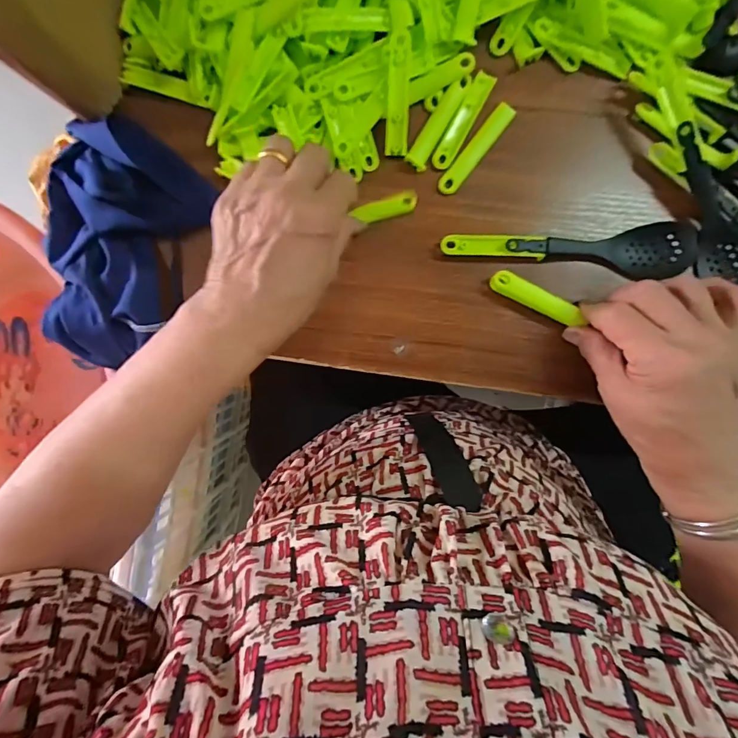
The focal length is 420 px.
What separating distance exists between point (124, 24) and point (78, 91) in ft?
0.21

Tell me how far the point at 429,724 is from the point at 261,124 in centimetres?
37.5

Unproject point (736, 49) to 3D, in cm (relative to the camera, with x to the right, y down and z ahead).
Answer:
(24.9, -21.7, 28.2)

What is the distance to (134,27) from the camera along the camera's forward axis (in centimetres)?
31.7

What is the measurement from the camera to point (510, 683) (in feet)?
0.53

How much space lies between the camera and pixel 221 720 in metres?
0.15

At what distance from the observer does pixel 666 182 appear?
0.30m

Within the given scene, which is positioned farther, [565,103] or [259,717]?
[565,103]

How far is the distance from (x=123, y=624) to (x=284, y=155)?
0.30 m

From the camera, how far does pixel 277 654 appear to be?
167 millimetres

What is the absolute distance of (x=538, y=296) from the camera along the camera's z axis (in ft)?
1.02

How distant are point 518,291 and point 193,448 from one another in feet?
2.08

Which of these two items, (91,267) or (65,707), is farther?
(91,267)

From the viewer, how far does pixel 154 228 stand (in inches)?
12.74

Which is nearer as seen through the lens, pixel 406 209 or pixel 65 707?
pixel 65 707

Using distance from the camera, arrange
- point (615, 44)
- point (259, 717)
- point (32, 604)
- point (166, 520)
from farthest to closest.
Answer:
1. point (166, 520)
2. point (615, 44)
3. point (32, 604)
4. point (259, 717)

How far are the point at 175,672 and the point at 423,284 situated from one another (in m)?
0.27

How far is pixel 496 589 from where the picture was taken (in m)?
0.19

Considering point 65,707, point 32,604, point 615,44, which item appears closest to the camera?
point 65,707

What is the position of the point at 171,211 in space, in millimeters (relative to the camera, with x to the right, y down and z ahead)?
(-154, -123, 324)

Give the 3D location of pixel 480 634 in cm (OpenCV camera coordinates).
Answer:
(4.7, 11.2, 17.5)

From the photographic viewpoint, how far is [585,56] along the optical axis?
0.30m
